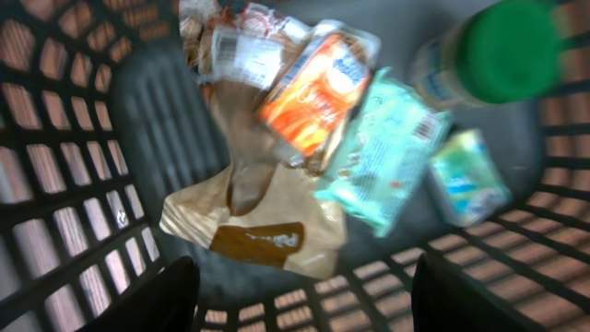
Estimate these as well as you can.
Does a 3.1 centimetres opening suffice to grasp the orange packet across its width? Return a boolean. False
The grey gridded plastic basket is how far from the camera? 16.0 centimetres
What's the end-to-end length of the orange packet? 7.7 centimetres
